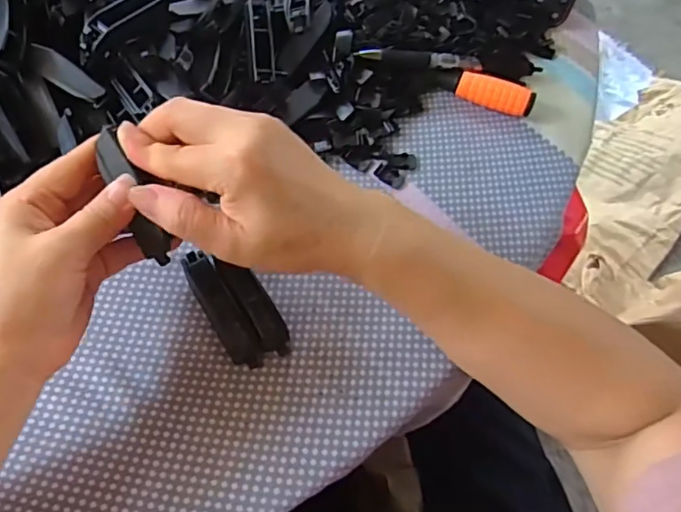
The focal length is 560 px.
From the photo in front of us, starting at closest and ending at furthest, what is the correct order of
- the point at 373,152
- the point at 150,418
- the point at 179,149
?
the point at 179,149 < the point at 150,418 < the point at 373,152

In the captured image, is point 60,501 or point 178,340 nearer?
point 60,501

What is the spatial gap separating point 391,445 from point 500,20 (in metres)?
0.404

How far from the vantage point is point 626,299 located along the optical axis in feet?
4.164

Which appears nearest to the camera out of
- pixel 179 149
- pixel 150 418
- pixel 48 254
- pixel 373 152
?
pixel 48 254

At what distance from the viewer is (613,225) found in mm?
1383

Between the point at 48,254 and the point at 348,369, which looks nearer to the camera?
the point at 48,254

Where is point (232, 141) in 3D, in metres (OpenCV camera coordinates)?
(-0.050, -0.052, 0.248)

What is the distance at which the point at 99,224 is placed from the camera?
0.828 ft

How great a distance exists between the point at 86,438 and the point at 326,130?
246 millimetres

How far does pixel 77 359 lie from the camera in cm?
31.1

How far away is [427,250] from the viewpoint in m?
0.286

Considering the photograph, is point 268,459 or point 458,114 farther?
point 458,114

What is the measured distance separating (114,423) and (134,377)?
0.086ft

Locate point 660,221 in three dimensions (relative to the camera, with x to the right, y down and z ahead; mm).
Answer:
(731, -88, 1401)

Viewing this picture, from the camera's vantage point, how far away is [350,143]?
39.3 cm

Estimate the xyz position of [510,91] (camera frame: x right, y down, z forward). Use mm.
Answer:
(122, -121, 420)

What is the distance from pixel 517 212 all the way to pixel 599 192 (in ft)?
3.836

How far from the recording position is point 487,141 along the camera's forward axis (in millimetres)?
423

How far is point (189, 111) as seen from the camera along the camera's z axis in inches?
10.29

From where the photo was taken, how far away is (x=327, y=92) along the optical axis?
1.308 ft

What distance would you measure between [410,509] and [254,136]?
425 mm

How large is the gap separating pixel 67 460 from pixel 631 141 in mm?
1529
